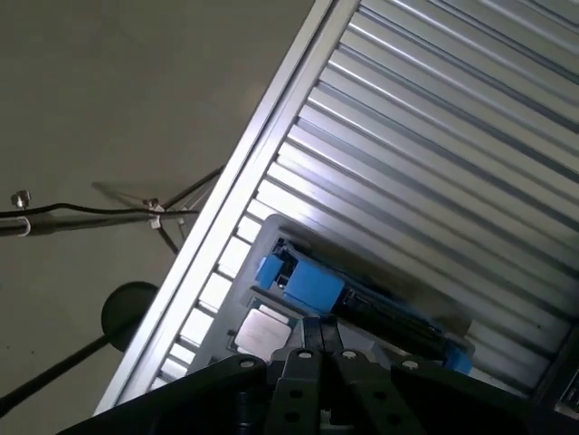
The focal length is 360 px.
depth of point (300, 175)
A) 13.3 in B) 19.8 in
A) 13.3 in
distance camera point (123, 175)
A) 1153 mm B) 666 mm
A) 1153 mm
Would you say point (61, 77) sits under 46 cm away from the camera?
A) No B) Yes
A) No
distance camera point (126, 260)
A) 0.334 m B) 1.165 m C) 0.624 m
B) 1.165 m
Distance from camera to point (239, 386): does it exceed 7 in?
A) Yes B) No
B) No
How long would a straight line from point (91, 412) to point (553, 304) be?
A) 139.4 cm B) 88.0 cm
A) 139.4 cm
